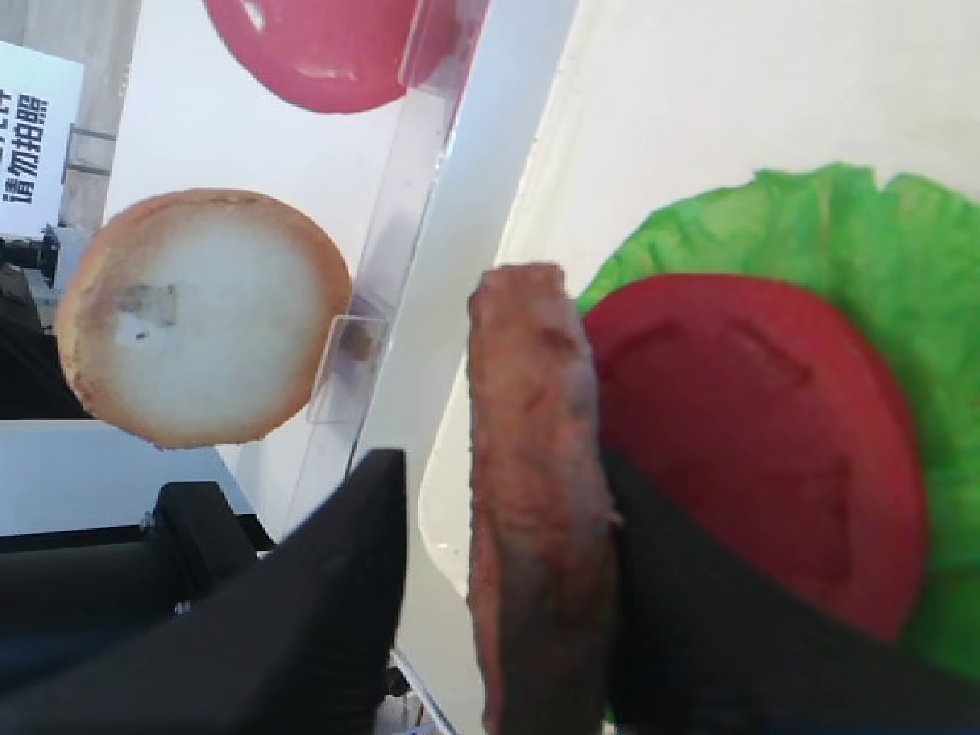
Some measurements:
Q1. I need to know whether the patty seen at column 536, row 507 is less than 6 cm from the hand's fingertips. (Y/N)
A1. Y

